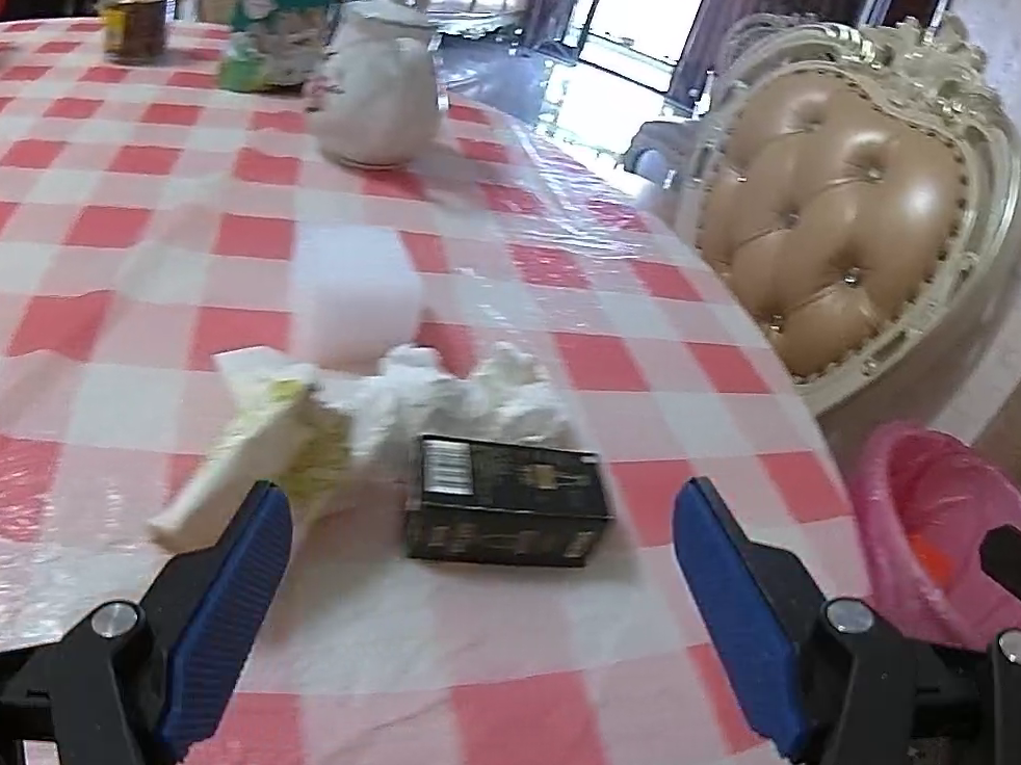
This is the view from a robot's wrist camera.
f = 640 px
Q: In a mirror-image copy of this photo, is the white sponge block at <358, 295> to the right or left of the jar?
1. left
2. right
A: 1.
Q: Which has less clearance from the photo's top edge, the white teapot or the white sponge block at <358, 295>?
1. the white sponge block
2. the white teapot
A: 2.
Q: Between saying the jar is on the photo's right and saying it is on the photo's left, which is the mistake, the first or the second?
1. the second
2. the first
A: 2.
